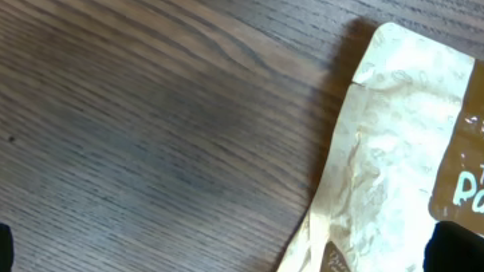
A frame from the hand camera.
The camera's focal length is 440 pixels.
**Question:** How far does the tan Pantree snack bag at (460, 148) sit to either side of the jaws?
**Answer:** Right 9.9cm

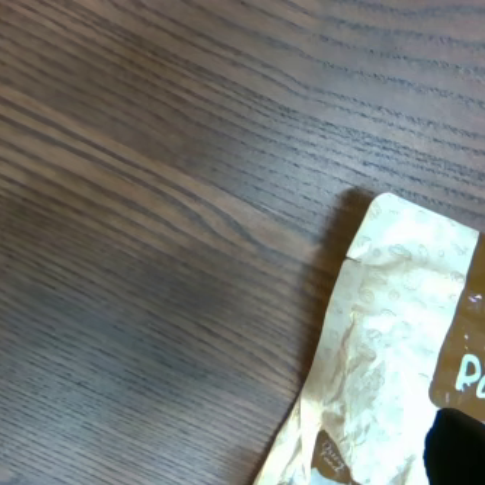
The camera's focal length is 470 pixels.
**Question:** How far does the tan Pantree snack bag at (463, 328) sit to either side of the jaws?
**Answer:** Right 9.9cm

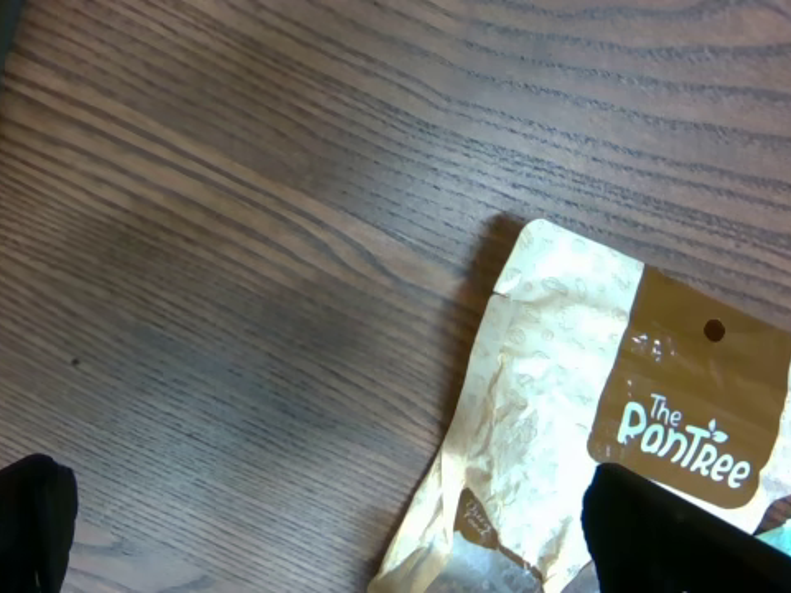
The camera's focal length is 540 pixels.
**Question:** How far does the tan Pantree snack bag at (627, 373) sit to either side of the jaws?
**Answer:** Right 9.9cm

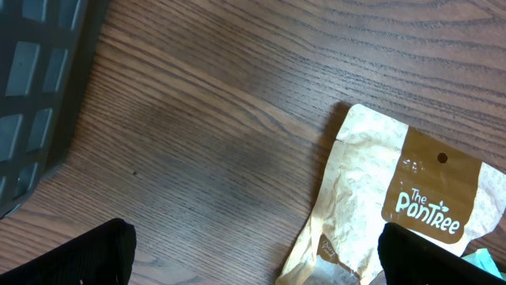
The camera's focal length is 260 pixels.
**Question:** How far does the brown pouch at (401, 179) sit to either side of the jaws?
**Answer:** Right 10.0cm

